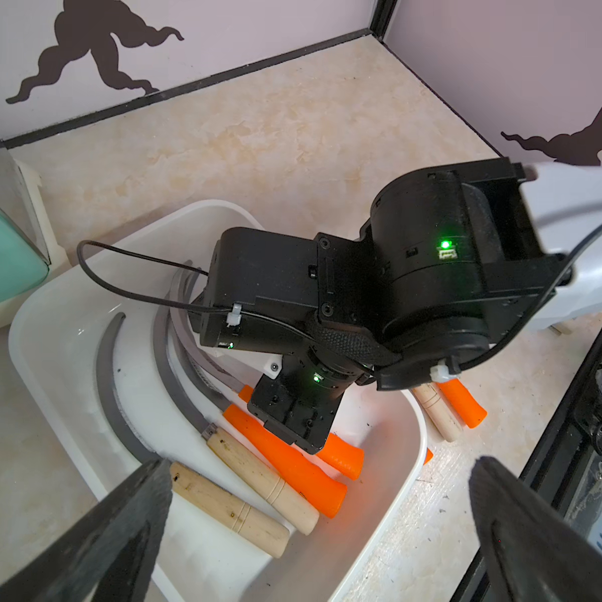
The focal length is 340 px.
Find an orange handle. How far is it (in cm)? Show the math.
Location: (301, 473)
Endpoints: (227, 419), (341, 504)
Size in pixels = sqrt((341 - 227)^2 + (504 - 419)^2) = 142 px
Physical size: about 13.8 cm
Depth = focal length * physical size / size in pixels = 340 * 13.8 / 142 = 33.0 cm
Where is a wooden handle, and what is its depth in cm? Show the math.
Location: (274, 490)
Endpoints: (212, 435), (314, 525)
Size in pixels = sqrt((314 - 212)^2 + (525 - 435)^2) = 136 px
Physical size: about 12.6 cm
Depth = focal length * physical size / size in pixels = 340 * 12.6 / 136 = 31.5 cm
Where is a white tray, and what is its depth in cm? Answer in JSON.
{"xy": [207, 565], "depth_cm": 30.2}
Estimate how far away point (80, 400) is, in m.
0.324
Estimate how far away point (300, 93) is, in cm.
61.2
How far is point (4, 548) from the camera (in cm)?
27.7
